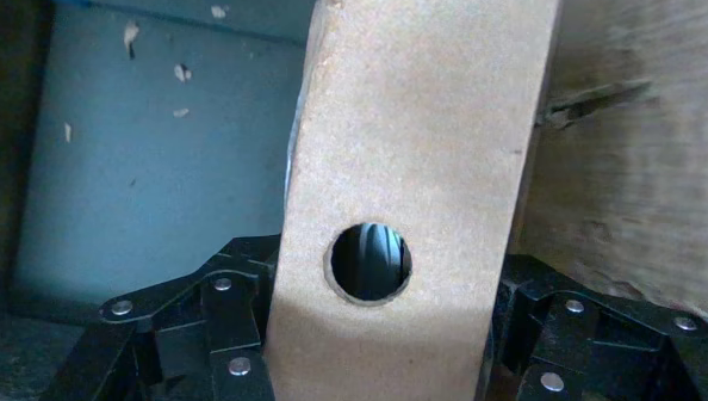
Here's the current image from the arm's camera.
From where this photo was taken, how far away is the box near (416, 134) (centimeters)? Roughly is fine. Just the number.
11
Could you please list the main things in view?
Cardboard box, black gripper fingers, blue-grey surface with pale scraps, rough wooden surface
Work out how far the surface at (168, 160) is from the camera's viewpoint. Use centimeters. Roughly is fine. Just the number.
29
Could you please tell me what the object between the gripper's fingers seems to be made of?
It seems to be made of brown cardboard.
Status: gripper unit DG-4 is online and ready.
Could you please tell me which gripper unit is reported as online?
The gripper unit reported as online is DG-4.
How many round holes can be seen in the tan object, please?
One round hole
